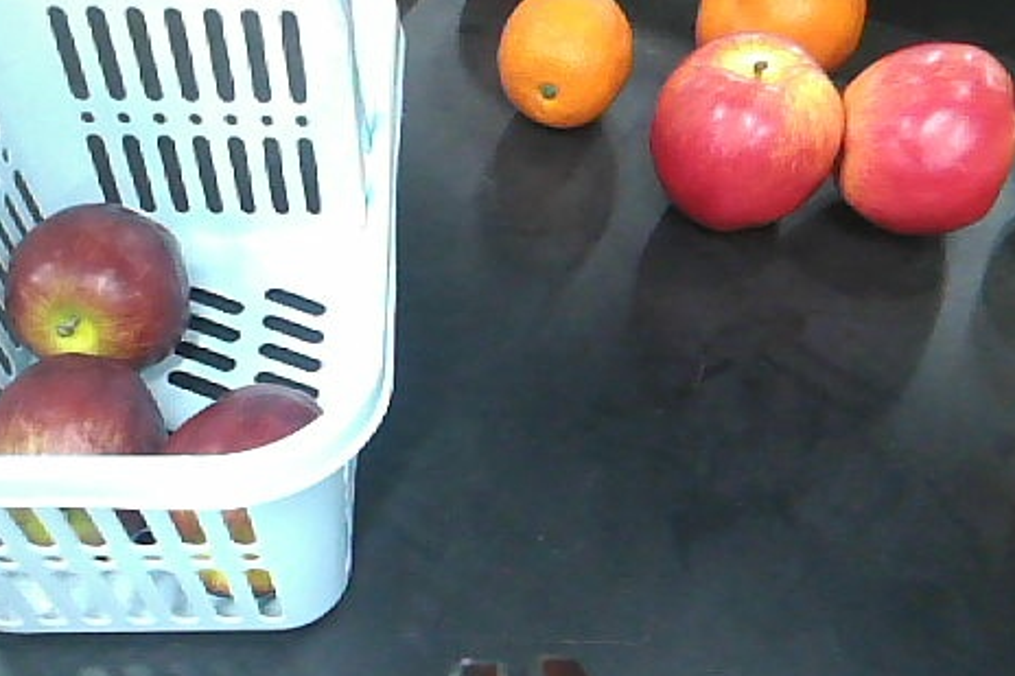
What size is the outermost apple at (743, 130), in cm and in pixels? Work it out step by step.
Actual size ≈ 9.4 cm
Edge pixels: (678, 65), (808, 195)
Apparent size = √((808 − 678)² + (195 − 65)²) = 184 px
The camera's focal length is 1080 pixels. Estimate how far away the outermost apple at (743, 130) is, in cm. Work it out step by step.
Distance = focal length × actual size ÷ apparent size = 1080 × 9.4 ÷ 184 = 55.2 cm
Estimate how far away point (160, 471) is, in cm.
30.9
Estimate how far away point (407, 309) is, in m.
0.549
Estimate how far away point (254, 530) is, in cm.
37.4
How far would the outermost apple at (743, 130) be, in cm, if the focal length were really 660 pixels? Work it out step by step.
Distance = focal length × actual size ÷ apparent size = 660 × 9.4 ÷ 184 = 33.7 cm
